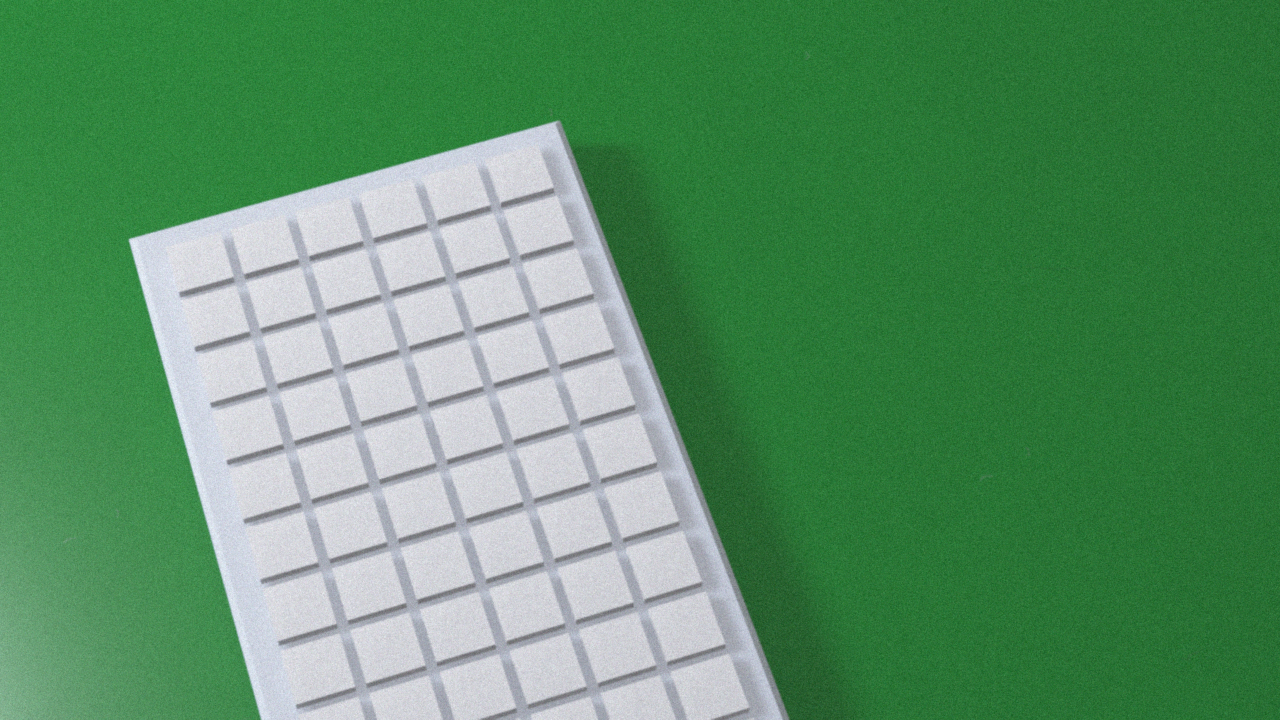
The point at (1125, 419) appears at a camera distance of 77.1 cm.
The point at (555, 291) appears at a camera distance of 77.6 cm.
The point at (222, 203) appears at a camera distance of 81.3 cm.
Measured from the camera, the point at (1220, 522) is 75.4 cm away.
